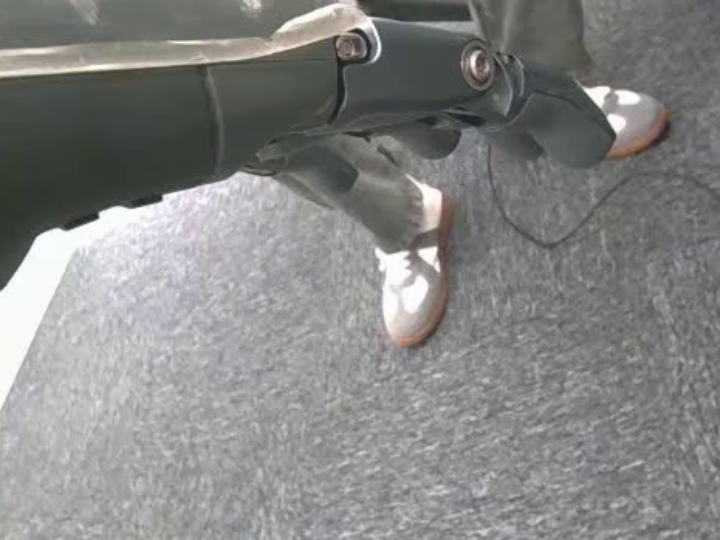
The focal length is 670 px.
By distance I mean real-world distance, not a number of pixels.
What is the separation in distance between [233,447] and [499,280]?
518 millimetres

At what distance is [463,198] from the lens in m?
1.022

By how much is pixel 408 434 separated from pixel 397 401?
0.181 feet

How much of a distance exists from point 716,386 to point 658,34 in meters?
0.570

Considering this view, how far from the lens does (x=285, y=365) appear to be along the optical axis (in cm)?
111.1

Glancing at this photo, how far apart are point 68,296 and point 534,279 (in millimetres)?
1517

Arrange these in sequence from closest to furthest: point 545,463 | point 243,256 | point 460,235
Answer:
point 545,463
point 460,235
point 243,256

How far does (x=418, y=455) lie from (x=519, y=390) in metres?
0.153

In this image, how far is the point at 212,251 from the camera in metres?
1.514

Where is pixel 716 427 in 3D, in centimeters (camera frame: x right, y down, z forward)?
(34.1, 15.1, 60.6)

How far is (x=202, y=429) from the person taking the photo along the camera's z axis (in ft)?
3.857

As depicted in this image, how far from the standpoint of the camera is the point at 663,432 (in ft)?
2.088

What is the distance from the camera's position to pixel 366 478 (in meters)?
0.865

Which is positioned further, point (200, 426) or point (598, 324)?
point (200, 426)

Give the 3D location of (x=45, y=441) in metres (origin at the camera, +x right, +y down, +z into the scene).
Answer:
(-0.717, 0.396, 1.576)

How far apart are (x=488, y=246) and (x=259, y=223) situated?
25.23 inches

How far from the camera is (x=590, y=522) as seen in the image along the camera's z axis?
0.637m

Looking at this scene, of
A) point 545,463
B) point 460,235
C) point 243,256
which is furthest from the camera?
point 243,256

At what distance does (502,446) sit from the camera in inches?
29.47

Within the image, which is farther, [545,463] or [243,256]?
[243,256]

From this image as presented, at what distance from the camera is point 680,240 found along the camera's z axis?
2.434 feet

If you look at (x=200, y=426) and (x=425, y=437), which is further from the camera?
(x=200, y=426)

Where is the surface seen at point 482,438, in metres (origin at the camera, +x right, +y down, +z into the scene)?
(0.145, 0.199, 0.773)
